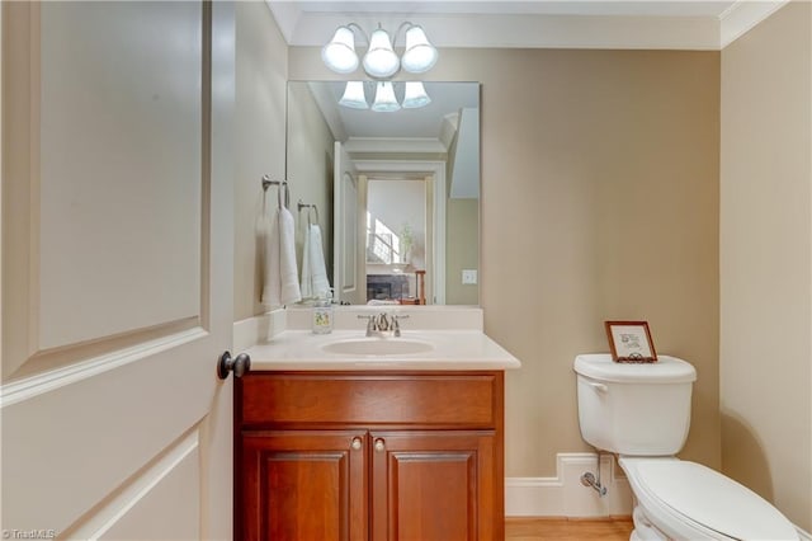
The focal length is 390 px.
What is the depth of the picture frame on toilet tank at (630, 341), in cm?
168.2
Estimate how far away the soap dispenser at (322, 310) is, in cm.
165.6
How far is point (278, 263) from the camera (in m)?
1.471
